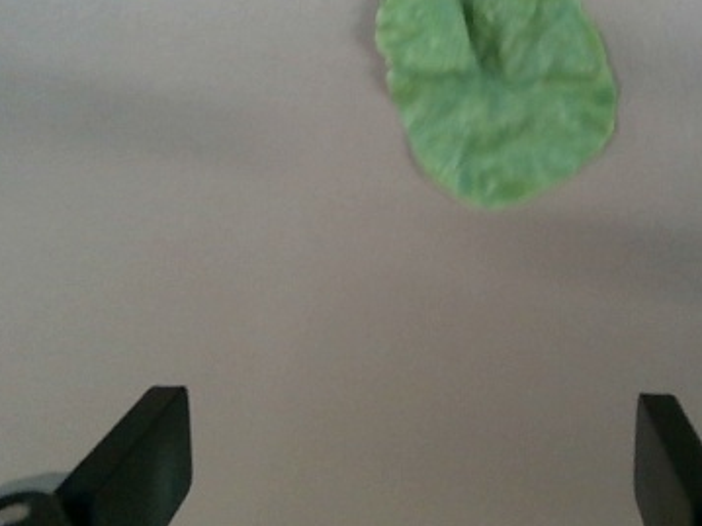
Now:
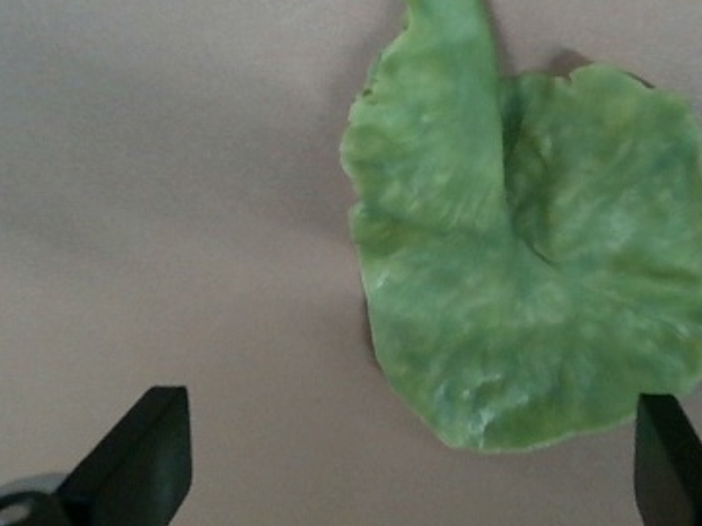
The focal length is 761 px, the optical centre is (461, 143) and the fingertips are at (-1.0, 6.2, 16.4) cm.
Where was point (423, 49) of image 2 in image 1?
out of view
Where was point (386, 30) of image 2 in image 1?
out of view
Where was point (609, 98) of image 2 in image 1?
out of view
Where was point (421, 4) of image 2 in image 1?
out of view
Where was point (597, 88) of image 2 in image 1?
out of view
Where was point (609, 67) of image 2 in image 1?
out of view
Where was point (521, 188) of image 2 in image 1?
[482, 46]
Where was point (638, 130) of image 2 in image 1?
out of view
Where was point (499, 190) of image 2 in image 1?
[468, 45]
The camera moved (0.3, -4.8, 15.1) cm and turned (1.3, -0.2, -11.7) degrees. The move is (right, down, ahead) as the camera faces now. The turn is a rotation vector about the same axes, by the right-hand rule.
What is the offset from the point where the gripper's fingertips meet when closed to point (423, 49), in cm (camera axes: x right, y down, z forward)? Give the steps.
In image 1: out of view, so can't triangulate
Depth by eye ≈ 19.2 cm
Right of the camera = (x - centre x) × depth / focal length = (423 - 461) × 19.2 / 761 = -1.0 cm
Down from the camera = (y - centre y) × depth / focal length = (49 - 143) × 19.2 / 761 = -2.4 cm
Offset = (right, down, depth) - fingertips = (-1.0, -2.4, 19.2) - (-1.0, 6.2, 16.4) = (0.0, -8.6, 2.8) cm
Would closing now pinch that exact spot? no
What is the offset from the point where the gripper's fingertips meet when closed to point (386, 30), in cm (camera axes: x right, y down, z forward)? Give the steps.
In image 1: out of view, so can't triangulate
Depth by eye ≈ 20.6 cm
Right of the camera = (x - centre x) × depth / focal length = (386 - 461) × 20.6 / 761 = -2.0 cm
Down from the camera = (y - centre y) × depth / focal length = (30 - 143) × 20.6 / 761 = -3.1 cm
Offset = (right, down, depth) - fingertips = (-2.0, -3.1, 20.6) - (-1.0, 6.2, 16.4) = (-1.0, -9.3, 4.2) cm
Would closing now pinch that exact spot? no
